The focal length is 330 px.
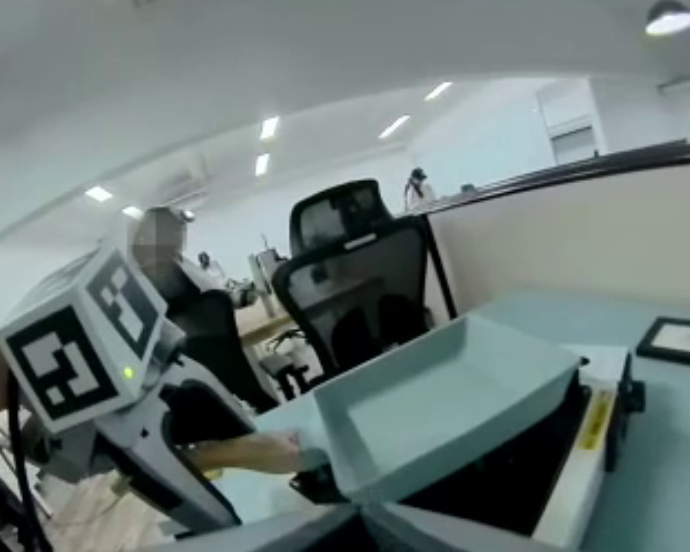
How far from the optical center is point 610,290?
1.949ft

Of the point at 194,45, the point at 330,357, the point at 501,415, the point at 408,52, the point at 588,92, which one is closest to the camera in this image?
the point at 501,415

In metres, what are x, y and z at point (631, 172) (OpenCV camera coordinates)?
(0.508, -0.207, 0.491)

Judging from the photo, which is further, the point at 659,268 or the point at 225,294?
the point at 225,294

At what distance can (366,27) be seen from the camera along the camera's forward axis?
2.671 metres

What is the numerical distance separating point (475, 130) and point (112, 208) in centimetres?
606.8

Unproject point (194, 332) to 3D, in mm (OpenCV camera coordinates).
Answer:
(-580, 206, 1225)

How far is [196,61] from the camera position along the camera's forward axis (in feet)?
7.742

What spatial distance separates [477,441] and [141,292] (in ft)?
0.791

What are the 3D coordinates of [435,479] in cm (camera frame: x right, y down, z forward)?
(6.1, 13.7, 19.6)

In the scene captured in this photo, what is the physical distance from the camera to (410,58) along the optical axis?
2.828 meters

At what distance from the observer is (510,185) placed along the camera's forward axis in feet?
2.672

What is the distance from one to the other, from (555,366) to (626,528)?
0.154 meters

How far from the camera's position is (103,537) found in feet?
4.770

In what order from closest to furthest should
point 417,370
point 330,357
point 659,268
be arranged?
1. point 417,370
2. point 659,268
3. point 330,357

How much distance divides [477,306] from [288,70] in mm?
2472

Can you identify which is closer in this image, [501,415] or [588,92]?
[501,415]

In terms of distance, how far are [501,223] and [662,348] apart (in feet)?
1.840

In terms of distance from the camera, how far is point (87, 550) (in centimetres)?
134.8

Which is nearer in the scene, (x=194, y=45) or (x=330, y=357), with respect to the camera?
(x=330, y=357)

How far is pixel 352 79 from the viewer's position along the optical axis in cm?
272.2

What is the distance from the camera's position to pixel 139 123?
230.5 centimetres

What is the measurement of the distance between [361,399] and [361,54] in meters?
3.132
